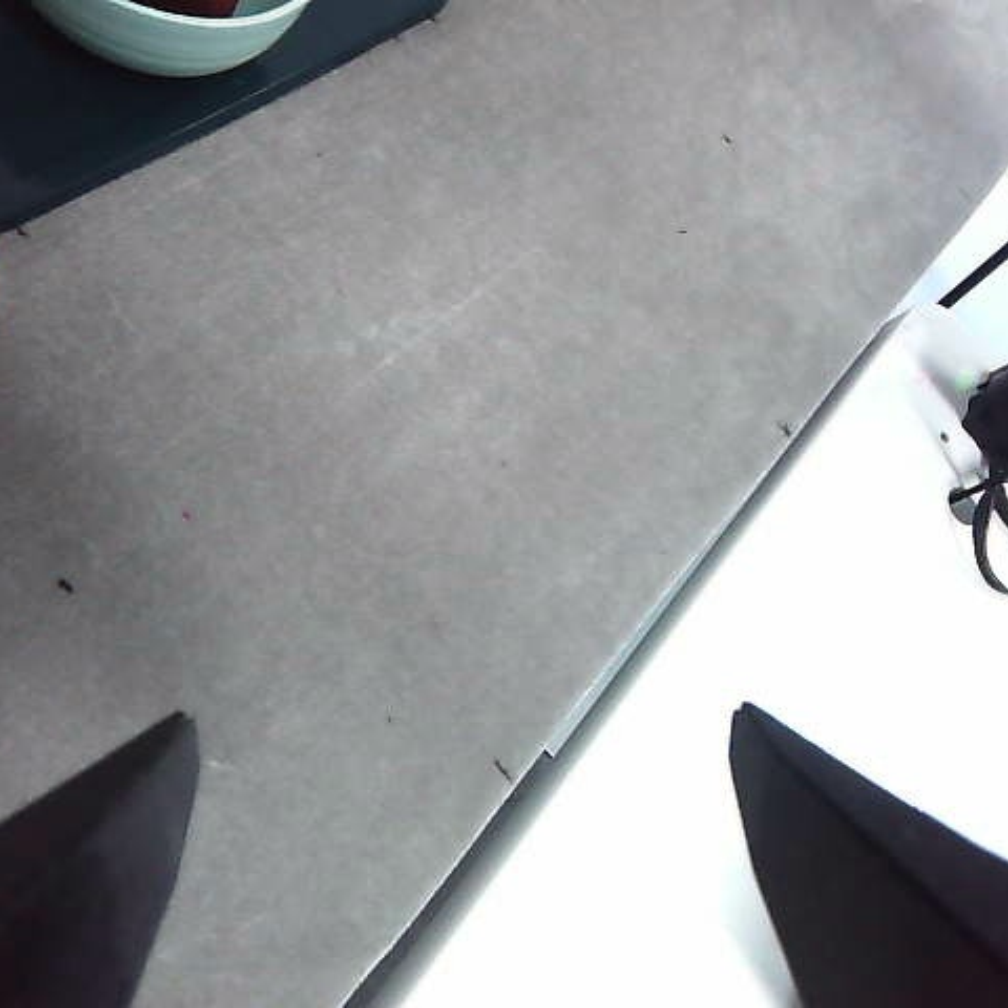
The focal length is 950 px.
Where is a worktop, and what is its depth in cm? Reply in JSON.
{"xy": [410, 421], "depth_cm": 36.4}
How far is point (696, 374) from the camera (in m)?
0.435
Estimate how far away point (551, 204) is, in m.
0.428
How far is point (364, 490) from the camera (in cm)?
34.7
